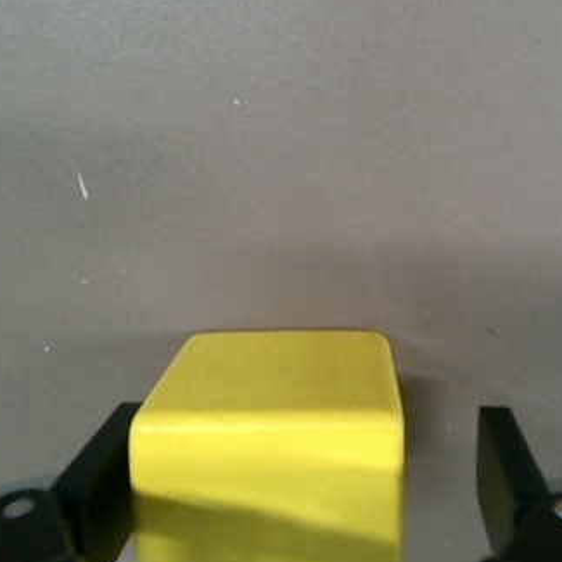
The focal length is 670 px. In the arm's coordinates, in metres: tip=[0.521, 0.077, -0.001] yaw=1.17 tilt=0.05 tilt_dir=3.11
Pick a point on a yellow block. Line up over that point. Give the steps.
Yellow block: at (274, 455)
Where the gripper would land: (321, 433)
Gap right in the picture ≈ -0.006 m
Gap up in the picture ≈ 0.016 m (measured in the arm's xy plane; from this camera angle, the point appears below the landing spot)
Picture right, in the arm's axes = (cos(yaw), sin(yaw)) = (cos(1.17), sin(1.17)) = (0.390, 0.921)
Picture up, in the arm's axes = (-sin(yaw), cos(yaw)) = (-0.921, 0.390)
Move = gap right × picture right + gap up × picture up = -0.006 × (0.390, 0.921) + 0.016 × (-0.921, 0.390) = (-0.017, 0.001) m
New position = tip + move = (0.521, 0.077) + (-0.017, 0.001) = (0.504, 0.078) m
Length of the move = √((-0.017)² + 0.001²) = 0.017 m
Lined up to begin with (within 0.02 m)? 0.017 < 0.02, so yes
